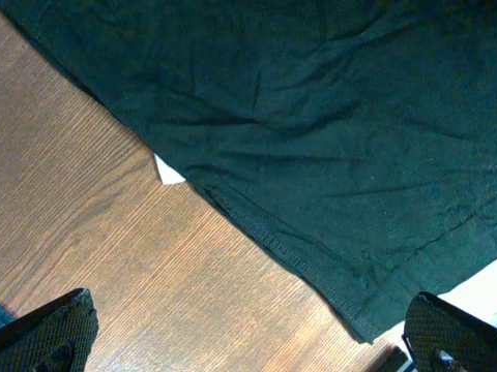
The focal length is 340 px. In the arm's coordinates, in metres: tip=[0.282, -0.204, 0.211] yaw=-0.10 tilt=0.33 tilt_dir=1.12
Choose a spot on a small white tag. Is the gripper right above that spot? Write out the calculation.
Small white tag: pixel (169, 176)
Going straight down, the gripper lands at: (224, 196)
Error right in the image ≈ -0.049 m
Error up in the image ≈ 0.017 m
Image right, in the arm's axes = (cos(yaw), sin(yaw)) = (cos(-0.10), sin(-0.10)) = (0.995, -0.100)
Image up, in the arm's axes = (-sin(yaw), cos(yaw)) = (0.100, 0.995)
Move = error right · image right + error up · image up = -0.049 · (0.995, -0.100) + 0.017 · (0.100, 0.995) = (-0.047, 0.022) m
Target = tip + move = (0.282, -0.204) + (-0.047, 0.022) = (0.235, -0.182) m
Distance to move = √((-0.047)² + 0.022²) = 0.052 m
Lined up (within 0.02 m)? 0.052 ≥ 0.02, so no
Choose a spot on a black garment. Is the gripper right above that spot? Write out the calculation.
Black garment: pixel (355, 118)
Going straight down, the gripper lands at: (224, 196)
Error right in the image ≈ 0.122 m
Error up in the image ≈ 0.070 m
Image right, in the arm's axes = (cos(yaw), sin(yaw)) = (cos(-0.10), sin(-0.10)) = (0.995, -0.100)
Image up, in the arm's axes = (-sin(yaw), cos(yaw)) = (0.100, 0.995)
Move = error right · image right + error up · image up = 0.122 · (0.995, -0.100) + 0.070 · (0.100, 0.995) = (0.128, 0.057) m
Target = tip + move = (0.282, -0.204) + (0.128, 0.057) = (0.410, -0.147) m
Distance to move = √(0.128² + 0.057²) = 0.140 m
Lined up (within 0.02 m)? 0.140 ≥ 0.02, so no
